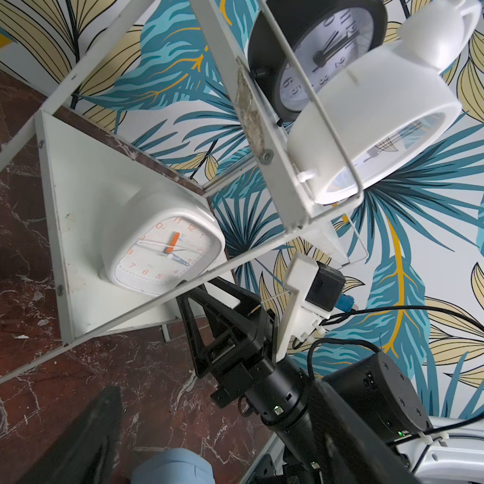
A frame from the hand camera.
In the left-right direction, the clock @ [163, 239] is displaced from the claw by 1.6 inches left.
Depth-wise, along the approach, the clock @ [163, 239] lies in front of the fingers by 5.3 inches.
